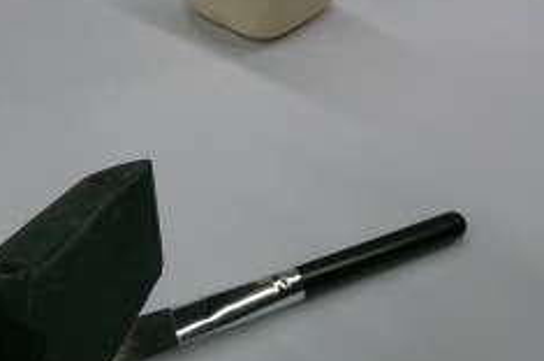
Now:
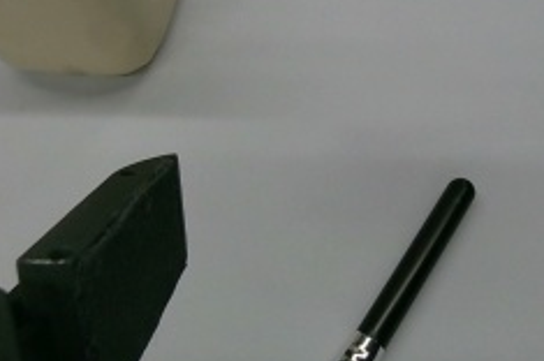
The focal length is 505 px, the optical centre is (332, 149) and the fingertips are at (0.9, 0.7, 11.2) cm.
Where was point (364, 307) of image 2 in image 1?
[314, 261]
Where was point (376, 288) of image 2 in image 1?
[334, 254]
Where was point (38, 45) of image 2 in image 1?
out of view
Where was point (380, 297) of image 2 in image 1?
[331, 255]
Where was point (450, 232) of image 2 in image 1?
[424, 246]
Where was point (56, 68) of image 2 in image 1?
[208, 12]
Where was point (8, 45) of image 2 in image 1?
out of view
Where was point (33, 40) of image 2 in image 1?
out of view
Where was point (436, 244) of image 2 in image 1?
[404, 246]
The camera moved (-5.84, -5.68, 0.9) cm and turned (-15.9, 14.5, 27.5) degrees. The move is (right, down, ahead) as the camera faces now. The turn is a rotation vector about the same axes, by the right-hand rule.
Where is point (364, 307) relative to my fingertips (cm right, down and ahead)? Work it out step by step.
Match in image 1: (314, 261)
Lens distortion: small
Without the rotation = (314, 261) rotated by (15.9, -14.5, -27.5) degrees = (210, 151)
Disparity in y = 151 - 307 = -156 px
Pixels from centre = 151 - 149 = 2 px
Depth = (focal length · move down - pixels from centre · move ahead) / disparity = (505 · (-5.68) - 2 · 0.9) / (-156) = (-2868.4 - 1.8) / (-156) = -2870.2 / (-156) = 18.4 cm
Right of the camera = (x - centre x) · depth / focal length = (364 - 332) · 18.4 / 505 = 1.2 cm
Down from the camera = (y - centre y) · depth / focal length = (307 - 149) · 18.4 / 505 = 5.8 cm
Offset = (right, down, depth) - fingertips = (1.2, 5.8, 18.4) - (0.9, 0.7, 11.2) = (0.3, 5.1, 7.2) cm
Between the fingers? no
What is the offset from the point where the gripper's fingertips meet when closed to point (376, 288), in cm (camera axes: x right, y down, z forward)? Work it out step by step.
Match in image 1: (334, 254)
Lens distortion: small
Without the rotation = (334, 254) rotated by (15.9, -14.5, -27.5) degrees = (225, 135)
Disparity in y = 135 - 288 = -153 px
Pixels from centre = 135 - 149 = -14 px
Depth = (focal length · move down - pixels from centre · move ahead) / disparity = (505 · (-5.68) - (-14) · 0.9) / (-153) = (-2868.4 - (-12.6)) / (-153) = -2855.8 / (-153) = 18.7 cm
Right of the camera = (x - centre x) · depth / focal length = (376 - 332) · 18.7 / 505 = 1.6 cm
Down from the camera = (y - centre y) · depth / focal length = (288 - 149) · 18.7 / 505 = 5.1 cm
Offset = (right, down, depth) - fingertips = (1.6, 5.1, 18.7) - (0.9, 0.7, 11.2) = (0.7, 4.4, 7.5) cm
Between the fingers? no
